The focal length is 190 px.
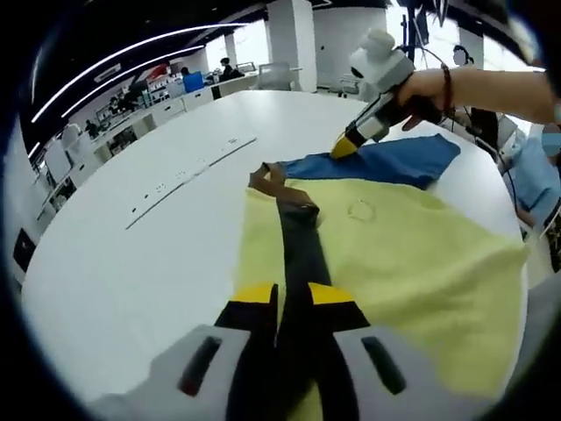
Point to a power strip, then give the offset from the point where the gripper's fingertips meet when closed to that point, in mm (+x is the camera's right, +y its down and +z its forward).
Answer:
[187, 174], offset (-168, -103, 148)

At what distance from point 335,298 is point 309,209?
10.4 cm

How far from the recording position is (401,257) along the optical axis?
5.55 inches

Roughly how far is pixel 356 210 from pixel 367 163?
103 millimetres

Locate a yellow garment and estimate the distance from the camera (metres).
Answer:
(412, 253), 0.141 metres

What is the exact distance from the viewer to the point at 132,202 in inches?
9.39

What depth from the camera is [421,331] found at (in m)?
0.09

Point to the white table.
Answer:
[132, 264]

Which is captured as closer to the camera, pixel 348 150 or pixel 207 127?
pixel 348 150

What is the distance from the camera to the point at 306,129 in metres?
0.36

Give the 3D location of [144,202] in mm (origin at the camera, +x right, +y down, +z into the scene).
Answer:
(-237, -8, 234)

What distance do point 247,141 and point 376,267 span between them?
0.998 feet

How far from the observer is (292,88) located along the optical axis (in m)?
2.21

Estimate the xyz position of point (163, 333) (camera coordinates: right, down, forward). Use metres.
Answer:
(-0.110, 0.111, 0.104)

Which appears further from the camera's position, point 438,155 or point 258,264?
point 438,155

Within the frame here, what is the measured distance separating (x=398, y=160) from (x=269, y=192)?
0.20 meters

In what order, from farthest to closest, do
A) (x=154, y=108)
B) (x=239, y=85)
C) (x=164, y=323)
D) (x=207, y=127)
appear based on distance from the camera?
(x=239, y=85), (x=154, y=108), (x=207, y=127), (x=164, y=323)

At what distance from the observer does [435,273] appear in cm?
12.2

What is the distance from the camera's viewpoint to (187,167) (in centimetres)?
29.1

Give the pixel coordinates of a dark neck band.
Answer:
(298, 237)

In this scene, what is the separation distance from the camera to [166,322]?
11.2 centimetres
